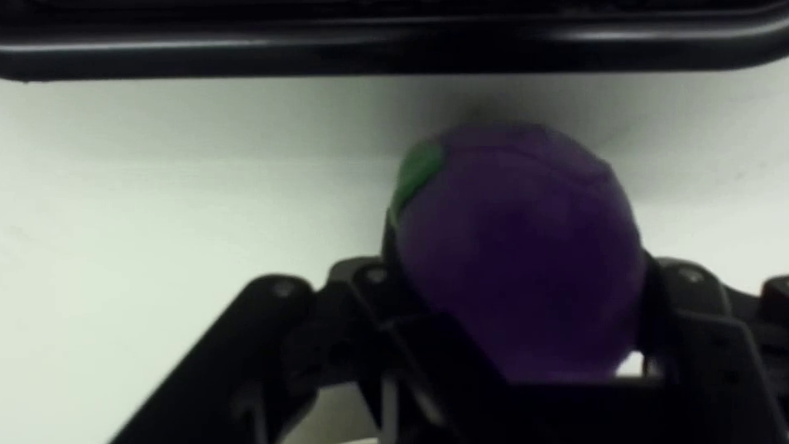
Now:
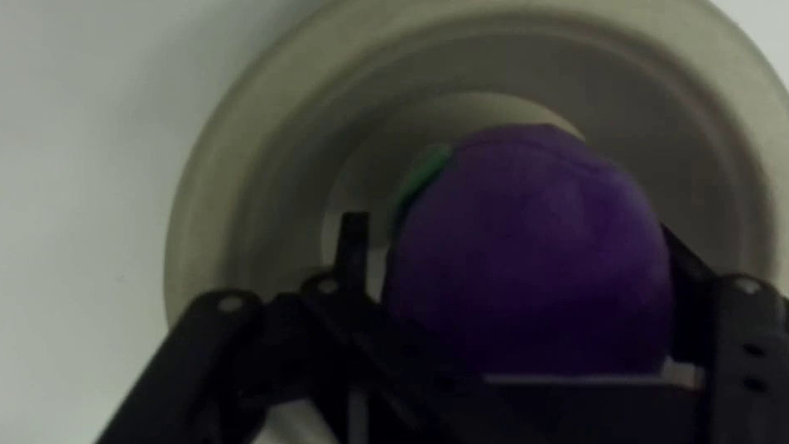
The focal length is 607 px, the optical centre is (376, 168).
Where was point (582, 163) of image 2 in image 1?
moved
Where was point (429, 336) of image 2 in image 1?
on the gripper
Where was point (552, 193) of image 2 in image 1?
moved
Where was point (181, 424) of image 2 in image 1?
on the gripper
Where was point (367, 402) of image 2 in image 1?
on the gripper
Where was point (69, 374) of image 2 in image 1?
out of view
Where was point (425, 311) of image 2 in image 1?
moved
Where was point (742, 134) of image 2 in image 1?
out of view
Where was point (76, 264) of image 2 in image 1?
hidden
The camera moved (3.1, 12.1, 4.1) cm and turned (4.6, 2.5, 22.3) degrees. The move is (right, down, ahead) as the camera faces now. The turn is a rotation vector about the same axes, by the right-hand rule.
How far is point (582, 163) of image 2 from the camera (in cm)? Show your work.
Same point in image 1: it moved, so can't triangulate
Depth by eye ≈ 12.6 cm
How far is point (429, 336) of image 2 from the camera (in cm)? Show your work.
Same point in image 1: it moves with the camera, so can't triangulate
Depth by eye ≈ 9.8 cm
